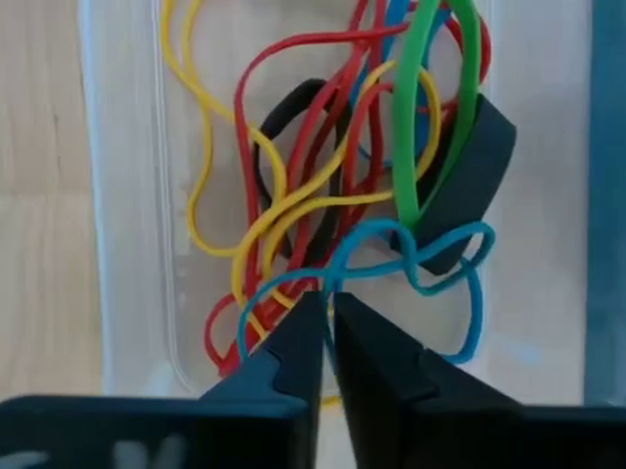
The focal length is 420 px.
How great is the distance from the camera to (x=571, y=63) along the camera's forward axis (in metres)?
0.166

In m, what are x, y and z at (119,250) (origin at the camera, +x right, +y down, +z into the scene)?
(-0.063, 0.005, 0.131)

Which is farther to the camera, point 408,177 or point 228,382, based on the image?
point 408,177

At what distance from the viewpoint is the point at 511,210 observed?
0.164m

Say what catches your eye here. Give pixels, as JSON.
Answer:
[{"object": "blue rubber band", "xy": [415, 254]}]

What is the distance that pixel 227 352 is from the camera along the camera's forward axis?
13.9 centimetres

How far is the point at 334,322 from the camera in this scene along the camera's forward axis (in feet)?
0.323

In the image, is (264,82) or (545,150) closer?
(264,82)

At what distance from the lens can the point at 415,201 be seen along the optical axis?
0.126 m

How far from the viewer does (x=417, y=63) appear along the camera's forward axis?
0.390 ft

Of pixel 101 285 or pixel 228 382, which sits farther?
pixel 101 285

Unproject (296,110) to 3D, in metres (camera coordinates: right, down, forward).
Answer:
(-0.005, -0.035, 0.120)

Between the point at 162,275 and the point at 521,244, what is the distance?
5.18 inches

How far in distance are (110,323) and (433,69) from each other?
13.6 centimetres

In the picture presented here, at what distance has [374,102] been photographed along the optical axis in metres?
0.124

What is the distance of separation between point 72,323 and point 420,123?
12.7 cm

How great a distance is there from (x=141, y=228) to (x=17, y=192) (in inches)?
1.54

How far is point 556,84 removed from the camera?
16.5cm
